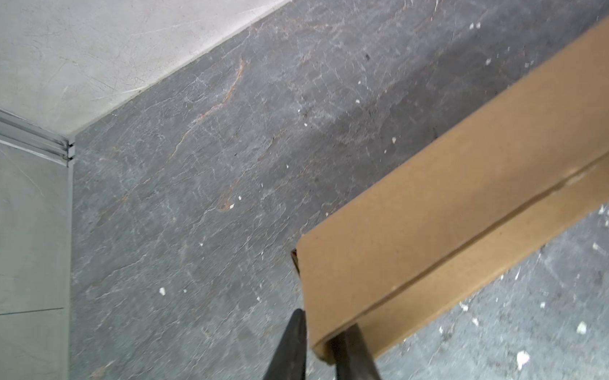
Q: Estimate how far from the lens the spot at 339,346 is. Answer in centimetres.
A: Approximately 8.2 centimetres.
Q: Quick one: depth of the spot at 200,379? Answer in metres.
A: Roughly 0.271 metres.
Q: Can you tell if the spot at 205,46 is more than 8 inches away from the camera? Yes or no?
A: yes
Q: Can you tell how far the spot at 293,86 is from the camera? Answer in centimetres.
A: I'd say 33.3 centimetres.
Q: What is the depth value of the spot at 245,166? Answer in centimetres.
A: It's 32.3 centimetres away.
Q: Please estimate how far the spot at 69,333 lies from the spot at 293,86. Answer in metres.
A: approx 0.429 metres
